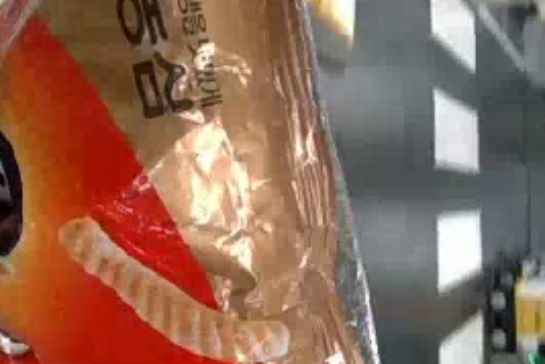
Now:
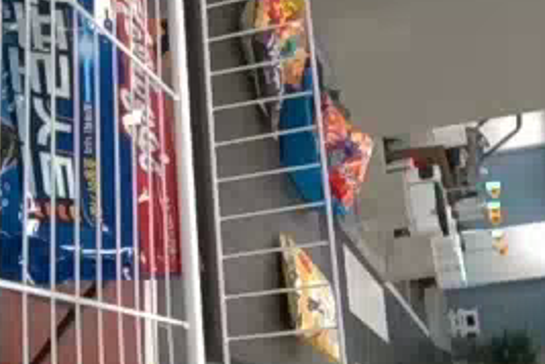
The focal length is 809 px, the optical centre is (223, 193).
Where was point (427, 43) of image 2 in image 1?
out of view
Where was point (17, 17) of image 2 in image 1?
out of view
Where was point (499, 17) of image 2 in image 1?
out of view
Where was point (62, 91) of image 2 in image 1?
out of view
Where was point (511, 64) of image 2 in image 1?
out of view
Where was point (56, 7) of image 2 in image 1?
out of view
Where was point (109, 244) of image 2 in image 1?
out of view
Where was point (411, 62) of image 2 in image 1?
out of view
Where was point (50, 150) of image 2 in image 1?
out of view
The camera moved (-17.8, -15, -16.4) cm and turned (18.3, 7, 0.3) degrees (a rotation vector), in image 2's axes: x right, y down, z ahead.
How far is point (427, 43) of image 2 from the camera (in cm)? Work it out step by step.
In image 1: out of view, so can't triangulate
Depth by eye ≈ 193.3 cm
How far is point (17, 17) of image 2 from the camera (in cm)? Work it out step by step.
In image 1: out of view, so can't triangulate
Depth by eye ≈ 49.8 cm
